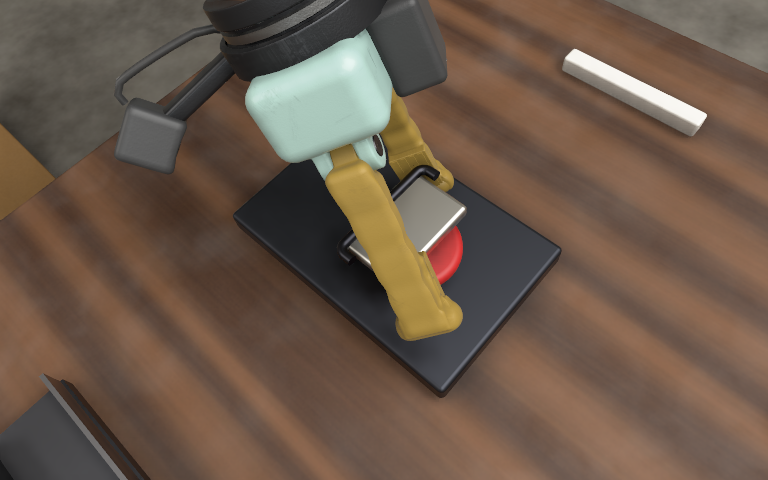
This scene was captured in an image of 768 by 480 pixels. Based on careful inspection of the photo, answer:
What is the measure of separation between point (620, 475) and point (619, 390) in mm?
42

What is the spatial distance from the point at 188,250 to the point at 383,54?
0.21 m

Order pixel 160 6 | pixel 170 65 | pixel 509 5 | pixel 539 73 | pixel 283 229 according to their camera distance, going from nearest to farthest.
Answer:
pixel 283 229 < pixel 539 73 < pixel 509 5 < pixel 170 65 < pixel 160 6

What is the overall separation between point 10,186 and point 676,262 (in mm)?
1299

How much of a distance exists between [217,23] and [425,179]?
0.476ft

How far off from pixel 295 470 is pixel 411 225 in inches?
5.51

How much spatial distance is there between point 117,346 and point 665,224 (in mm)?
335

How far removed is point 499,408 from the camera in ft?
0.98

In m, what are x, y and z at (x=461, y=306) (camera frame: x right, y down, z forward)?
(0.043, 0.036, 0.312)

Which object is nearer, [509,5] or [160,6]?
[509,5]

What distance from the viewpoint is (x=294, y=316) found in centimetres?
33.4

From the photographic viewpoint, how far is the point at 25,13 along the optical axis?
1.64 meters

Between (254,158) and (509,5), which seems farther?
(509,5)

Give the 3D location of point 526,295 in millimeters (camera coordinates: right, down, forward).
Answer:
(79, 31, 317)

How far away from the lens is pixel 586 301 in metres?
0.32

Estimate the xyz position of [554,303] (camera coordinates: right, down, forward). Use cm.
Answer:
(9.8, 3.6, 32.5)

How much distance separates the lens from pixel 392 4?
204 mm

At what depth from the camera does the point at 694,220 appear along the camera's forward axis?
34.4cm

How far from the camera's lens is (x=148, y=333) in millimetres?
336

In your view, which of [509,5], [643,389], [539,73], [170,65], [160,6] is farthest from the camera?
[160,6]

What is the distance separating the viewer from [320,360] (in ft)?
1.05

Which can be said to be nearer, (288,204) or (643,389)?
(643,389)

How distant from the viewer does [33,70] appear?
1.52 m
